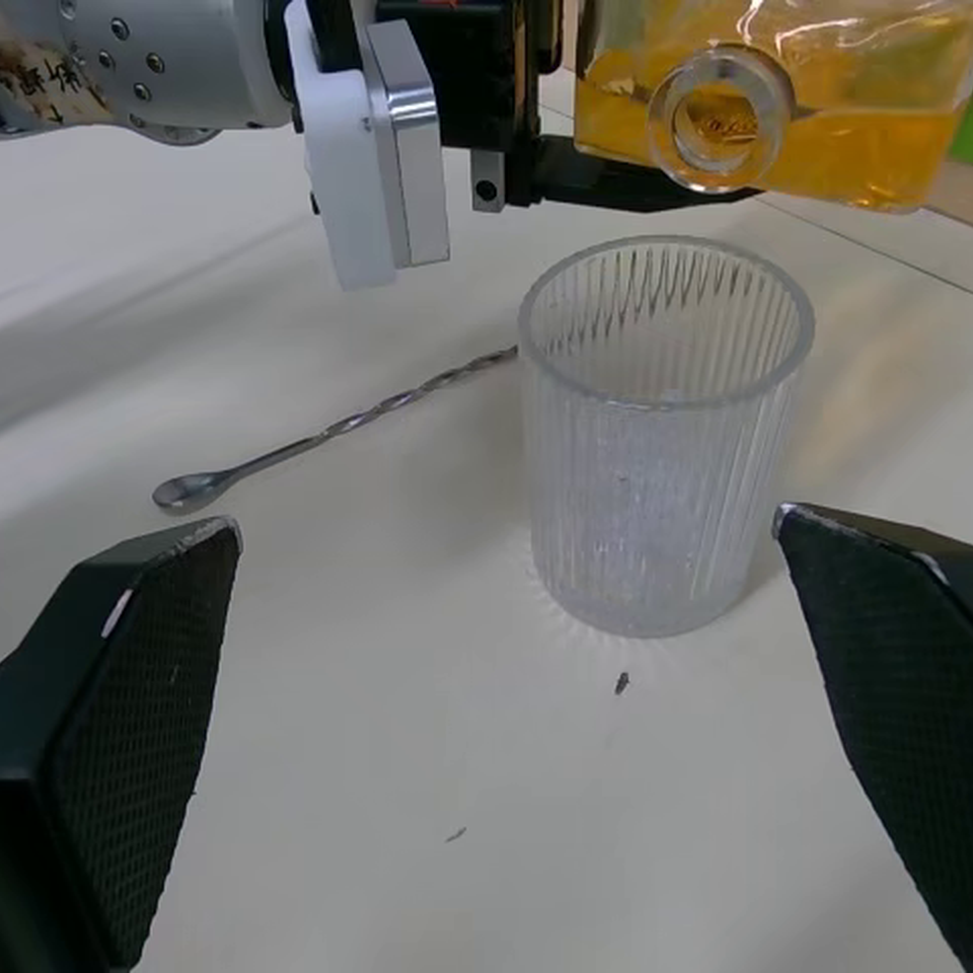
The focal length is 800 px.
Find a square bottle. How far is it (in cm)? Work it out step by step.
Position in the image: (797, 92)
Opposite edges: (576, 106), (965, 106)
Apparent span = 965 − 576 = 389 px
Physical span ≈ 7.7 cm
Distance from the camera = focal length × physical span / apparent span = 800 × 7.7 / 389 = 15.8 cm
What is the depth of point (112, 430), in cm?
32.6
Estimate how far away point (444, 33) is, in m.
0.172
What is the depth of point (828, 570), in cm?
9.3
